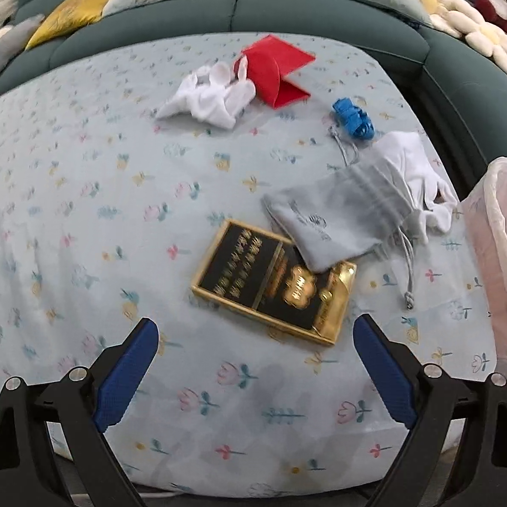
Which side of the grey pouch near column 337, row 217 is the black-and-gold cigarette box near column 253, row 271 on in the image, left or right?
left

Is the black-and-gold cigarette box near column 253, row 271 too broad to fit between fingers with a 20mm opening? (Y/N)
Y

Toward the red packet near column 272, row 58, how far does the grey pouch near column 337, row 217 need to go in each camera direction: left/right, up/down, forward/back? (Unit: mm)
42 left; 174 up; 36 forward

Image-space vertical direction needed to move the red packet onto the black-and-gold cigarette box near column 253, row 271: up or down?
down

